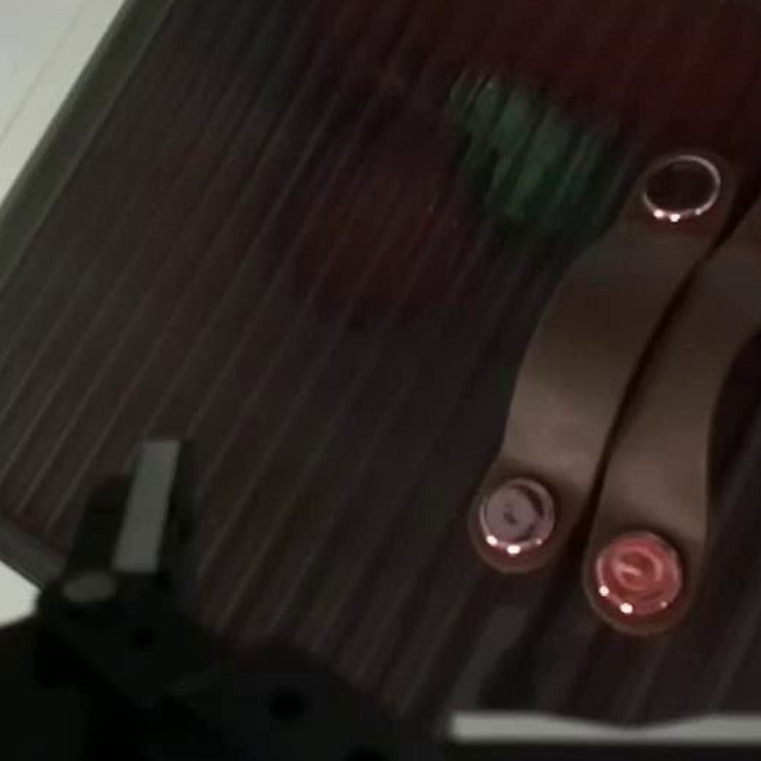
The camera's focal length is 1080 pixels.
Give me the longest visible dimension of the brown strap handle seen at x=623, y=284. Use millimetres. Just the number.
95

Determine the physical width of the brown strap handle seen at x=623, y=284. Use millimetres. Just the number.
21

